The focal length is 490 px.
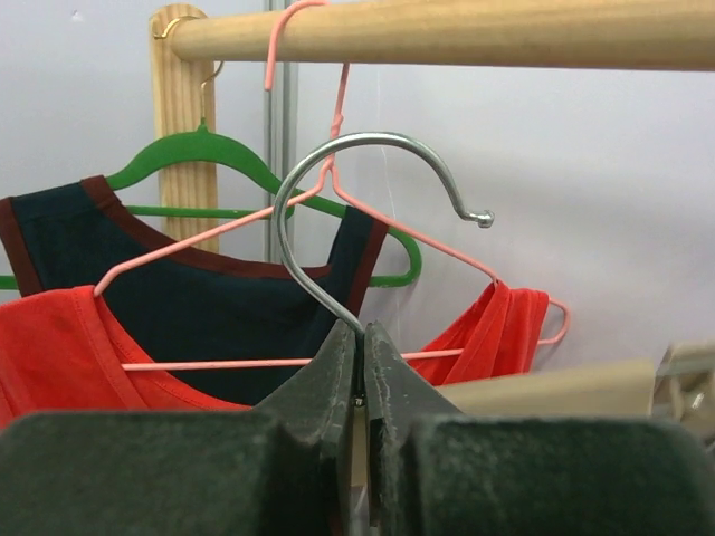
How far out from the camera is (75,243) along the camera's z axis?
38.5 centimetres

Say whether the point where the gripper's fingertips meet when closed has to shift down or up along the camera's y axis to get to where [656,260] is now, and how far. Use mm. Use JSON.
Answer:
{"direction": "up", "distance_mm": 24}

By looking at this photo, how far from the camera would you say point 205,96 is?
1.310ft

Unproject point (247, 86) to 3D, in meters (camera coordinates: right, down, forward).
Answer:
(-0.132, -0.218, 0.584)

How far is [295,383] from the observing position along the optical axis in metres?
0.09

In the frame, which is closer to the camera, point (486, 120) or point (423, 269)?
point (486, 120)

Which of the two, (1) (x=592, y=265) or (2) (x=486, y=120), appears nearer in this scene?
(1) (x=592, y=265)

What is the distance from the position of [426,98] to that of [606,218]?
20.3 centimetres

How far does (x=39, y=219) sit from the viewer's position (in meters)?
0.37

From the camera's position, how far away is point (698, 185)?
1.003 feet

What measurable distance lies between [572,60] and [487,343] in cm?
23.1

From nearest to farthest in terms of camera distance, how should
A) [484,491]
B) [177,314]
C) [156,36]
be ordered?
[484,491] < [156,36] < [177,314]

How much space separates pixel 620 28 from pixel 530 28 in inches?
1.19

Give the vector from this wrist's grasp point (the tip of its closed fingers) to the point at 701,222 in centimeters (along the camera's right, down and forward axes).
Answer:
(22.1, -4.8, 15.8)

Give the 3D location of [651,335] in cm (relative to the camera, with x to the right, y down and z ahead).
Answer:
(20.9, 4.8, 33.8)

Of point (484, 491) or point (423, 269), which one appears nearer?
point (484, 491)

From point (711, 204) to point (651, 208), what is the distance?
3.4cm

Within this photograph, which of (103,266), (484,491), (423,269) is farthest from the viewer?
(423,269)

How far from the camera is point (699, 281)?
312 mm

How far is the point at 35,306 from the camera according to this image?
0.879 feet

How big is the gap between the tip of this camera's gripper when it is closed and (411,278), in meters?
0.35

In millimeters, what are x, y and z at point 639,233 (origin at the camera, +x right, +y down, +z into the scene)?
(198, -24, 337)

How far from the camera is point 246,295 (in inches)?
17.02

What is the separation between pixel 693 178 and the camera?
1.011ft

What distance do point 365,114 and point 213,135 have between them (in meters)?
0.19

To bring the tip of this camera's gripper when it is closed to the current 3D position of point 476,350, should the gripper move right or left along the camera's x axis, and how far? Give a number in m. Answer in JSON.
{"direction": "right", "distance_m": 0.087}
